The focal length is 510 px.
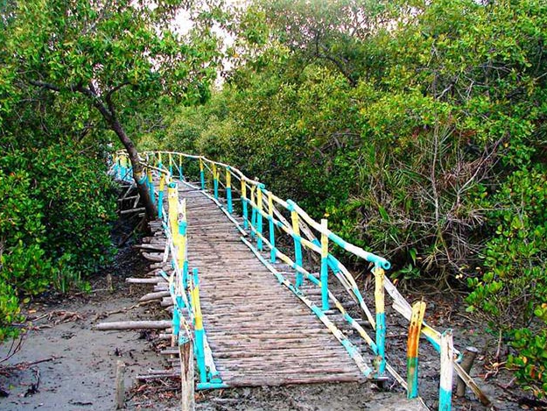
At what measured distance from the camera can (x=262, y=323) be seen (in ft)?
18.5

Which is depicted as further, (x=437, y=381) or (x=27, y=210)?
(x=27, y=210)

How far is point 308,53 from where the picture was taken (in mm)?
11878

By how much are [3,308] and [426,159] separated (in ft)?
22.3

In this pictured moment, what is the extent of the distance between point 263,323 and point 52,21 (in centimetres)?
604

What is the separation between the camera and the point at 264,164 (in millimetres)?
13415

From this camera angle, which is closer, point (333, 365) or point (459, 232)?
point (333, 365)

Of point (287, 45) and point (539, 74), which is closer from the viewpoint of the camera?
point (539, 74)

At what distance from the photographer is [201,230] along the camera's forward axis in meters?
9.94

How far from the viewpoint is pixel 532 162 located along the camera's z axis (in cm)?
845

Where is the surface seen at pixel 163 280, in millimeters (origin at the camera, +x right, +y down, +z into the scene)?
(-1596, 1089, 7354)

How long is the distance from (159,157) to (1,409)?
1183 cm

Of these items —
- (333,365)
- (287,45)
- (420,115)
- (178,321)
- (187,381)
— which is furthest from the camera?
(287,45)

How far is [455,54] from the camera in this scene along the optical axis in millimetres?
8471

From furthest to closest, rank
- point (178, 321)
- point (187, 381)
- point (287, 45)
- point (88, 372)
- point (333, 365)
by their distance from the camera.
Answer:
1. point (287, 45)
2. point (88, 372)
3. point (178, 321)
4. point (333, 365)
5. point (187, 381)

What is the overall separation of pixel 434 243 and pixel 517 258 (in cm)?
239

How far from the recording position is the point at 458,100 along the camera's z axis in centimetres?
916

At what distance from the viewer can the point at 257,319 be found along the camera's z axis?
575 cm

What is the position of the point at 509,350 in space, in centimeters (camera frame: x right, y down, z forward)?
(308, 190, 691)

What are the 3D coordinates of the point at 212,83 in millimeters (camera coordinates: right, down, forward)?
(-1175, -2326, 9777)

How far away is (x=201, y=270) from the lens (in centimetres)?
751

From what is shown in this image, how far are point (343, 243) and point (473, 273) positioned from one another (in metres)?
4.35

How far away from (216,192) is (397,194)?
16.0ft
